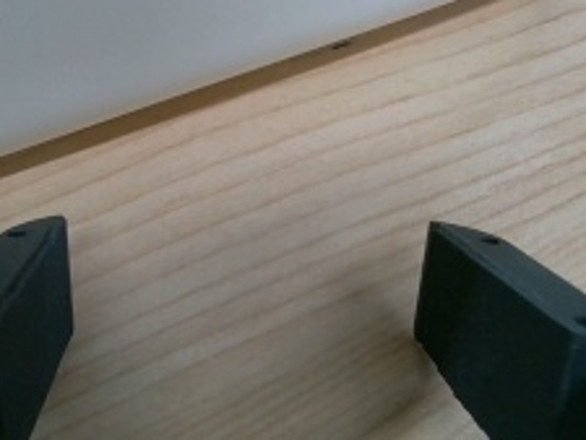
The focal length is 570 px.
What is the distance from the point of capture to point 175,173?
0.402ft

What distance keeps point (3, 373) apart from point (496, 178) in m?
0.11

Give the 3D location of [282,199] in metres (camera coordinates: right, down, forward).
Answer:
(-0.003, -0.004, 0.124)

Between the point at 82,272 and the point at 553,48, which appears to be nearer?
the point at 82,272

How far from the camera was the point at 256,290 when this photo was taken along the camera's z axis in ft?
0.37

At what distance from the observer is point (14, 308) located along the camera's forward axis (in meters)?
0.07

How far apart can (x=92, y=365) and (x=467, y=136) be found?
0.10m

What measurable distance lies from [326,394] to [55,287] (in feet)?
0.17

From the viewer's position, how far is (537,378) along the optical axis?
74 mm

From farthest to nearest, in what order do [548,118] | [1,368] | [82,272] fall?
[548,118]
[82,272]
[1,368]

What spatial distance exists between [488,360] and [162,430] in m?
0.05

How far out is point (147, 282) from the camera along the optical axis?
10.9 centimetres

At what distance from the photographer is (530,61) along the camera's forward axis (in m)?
0.16

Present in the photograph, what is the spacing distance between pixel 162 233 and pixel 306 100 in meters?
0.05

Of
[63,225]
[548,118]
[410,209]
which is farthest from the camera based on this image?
[548,118]

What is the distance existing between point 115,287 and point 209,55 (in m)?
0.05

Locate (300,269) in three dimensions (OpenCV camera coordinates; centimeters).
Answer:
(0.1, 1.0, 11.6)

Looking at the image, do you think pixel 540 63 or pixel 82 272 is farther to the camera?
pixel 540 63

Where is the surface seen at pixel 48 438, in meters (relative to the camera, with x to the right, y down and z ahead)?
(-0.042, 0.038, 0.091)

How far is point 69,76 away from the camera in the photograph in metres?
0.10

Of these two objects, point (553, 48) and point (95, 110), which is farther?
point (553, 48)

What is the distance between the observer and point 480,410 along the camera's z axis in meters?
0.08

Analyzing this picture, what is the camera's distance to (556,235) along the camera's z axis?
0.13m
